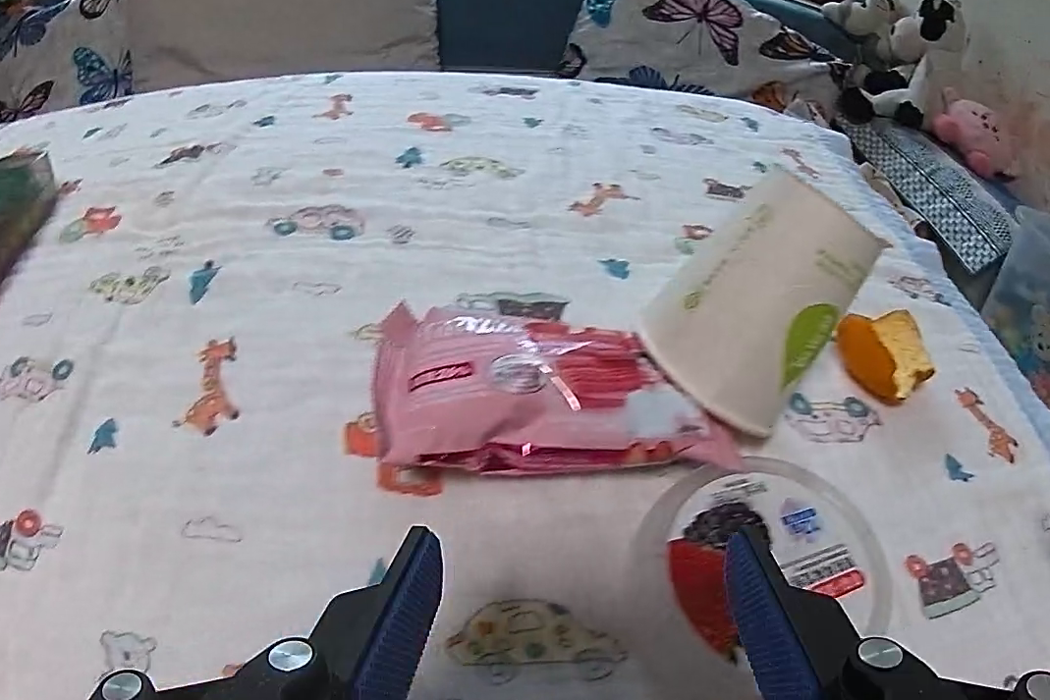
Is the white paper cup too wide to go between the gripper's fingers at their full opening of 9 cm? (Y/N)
N.
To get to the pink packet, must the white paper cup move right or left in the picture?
left
